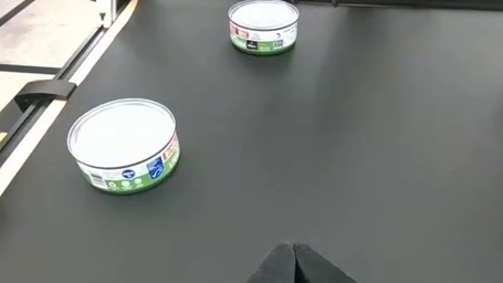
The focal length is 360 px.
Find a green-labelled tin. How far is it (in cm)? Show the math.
Position in the image: (122, 137)
Endpoints: (77, 162), (175, 129)
Size in the image = √((175 - 77)² + (162 - 129)²) = 103 px
Real size ≈ 7.7 cm
Distance from the camera = focal length × real size / size in the image = 360 × 7.7 / 103 = 26.9 cm
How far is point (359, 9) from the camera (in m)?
0.517
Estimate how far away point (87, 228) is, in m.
0.267
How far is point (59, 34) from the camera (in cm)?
212.0
